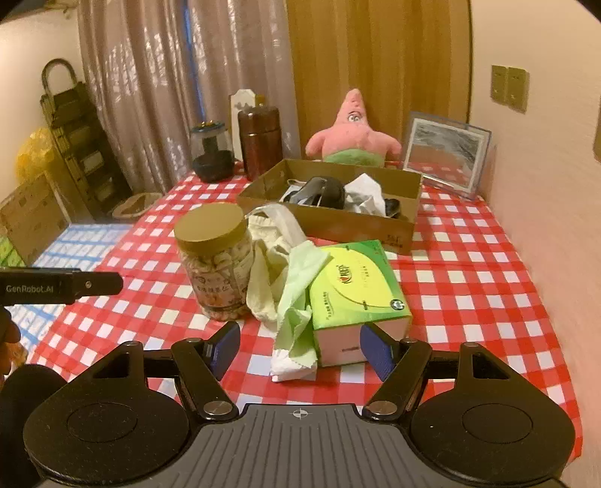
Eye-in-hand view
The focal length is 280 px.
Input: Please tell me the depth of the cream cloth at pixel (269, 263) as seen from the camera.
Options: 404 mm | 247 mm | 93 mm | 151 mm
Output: 404 mm
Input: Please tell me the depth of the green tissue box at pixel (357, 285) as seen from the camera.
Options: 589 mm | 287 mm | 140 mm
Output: 287 mm
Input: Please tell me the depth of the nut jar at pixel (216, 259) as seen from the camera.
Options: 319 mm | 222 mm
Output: 319 mm
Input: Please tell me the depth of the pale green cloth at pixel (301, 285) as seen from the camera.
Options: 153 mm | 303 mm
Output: 303 mm
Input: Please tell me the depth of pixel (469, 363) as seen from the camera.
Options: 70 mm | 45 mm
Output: 70 mm
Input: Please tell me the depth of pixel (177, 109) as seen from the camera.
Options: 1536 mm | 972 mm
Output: 1536 mm
